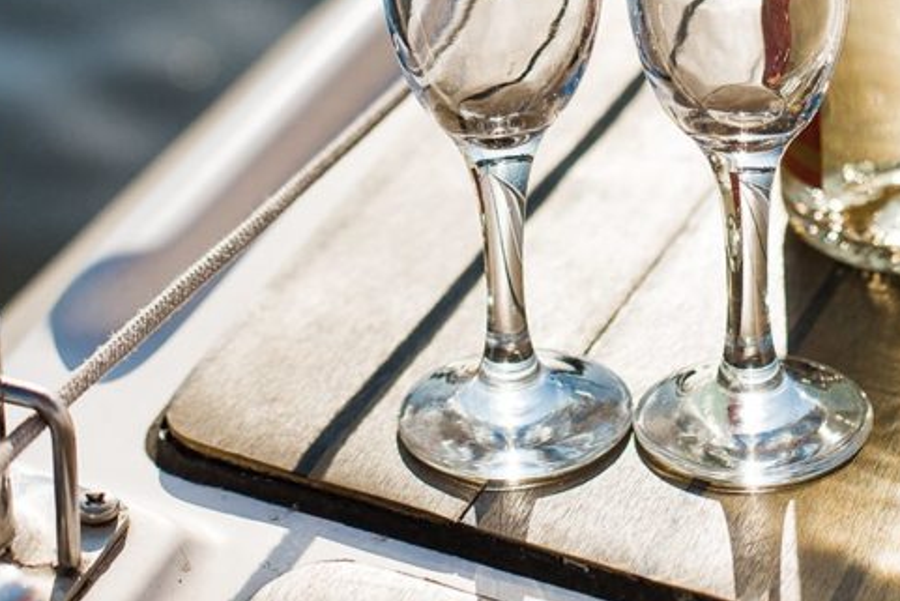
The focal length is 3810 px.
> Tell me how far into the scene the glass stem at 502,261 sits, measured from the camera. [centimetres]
101.2 cm
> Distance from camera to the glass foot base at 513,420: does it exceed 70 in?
No
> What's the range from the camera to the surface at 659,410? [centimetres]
105.2 cm
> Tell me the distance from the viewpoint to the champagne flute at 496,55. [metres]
0.974 m
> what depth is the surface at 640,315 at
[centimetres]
111.0 cm
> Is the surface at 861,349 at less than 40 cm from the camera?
No
